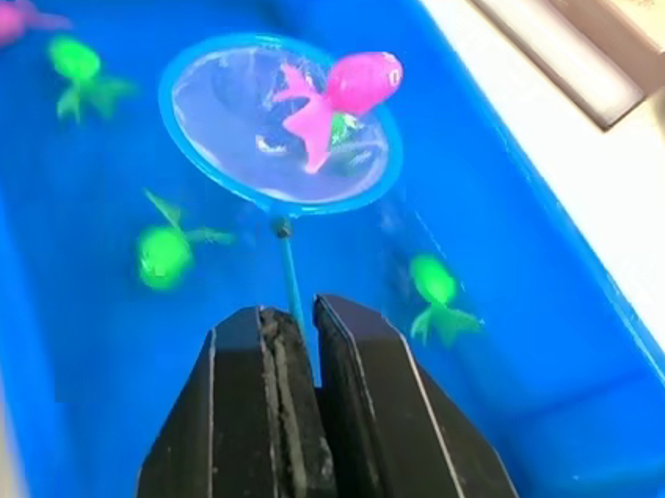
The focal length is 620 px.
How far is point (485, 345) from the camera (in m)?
0.242
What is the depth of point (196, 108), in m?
0.183
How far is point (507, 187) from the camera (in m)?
0.226
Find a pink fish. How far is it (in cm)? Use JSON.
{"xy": [361, 80], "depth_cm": 18.8}
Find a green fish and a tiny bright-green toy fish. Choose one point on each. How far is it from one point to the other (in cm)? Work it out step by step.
Green fish: pixel (435, 284), depth ≈ 24.5 cm
Tiny bright-green toy fish: pixel (76, 61), depth ≈ 23.3 cm
Gap in the image plane ≈ 16.4 cm
Depth gap = 24.5 − 23.3 = 1.2 cm
Straight-line distance = √(gap in the image plane² + depth gap²) = √(16.4² + 1.2²) = 16.4 cm
